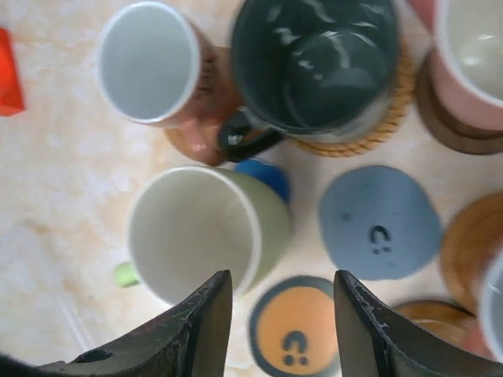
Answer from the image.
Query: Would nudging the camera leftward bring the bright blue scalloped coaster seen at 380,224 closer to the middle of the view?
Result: no
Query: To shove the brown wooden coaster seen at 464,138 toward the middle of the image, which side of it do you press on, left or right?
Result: right
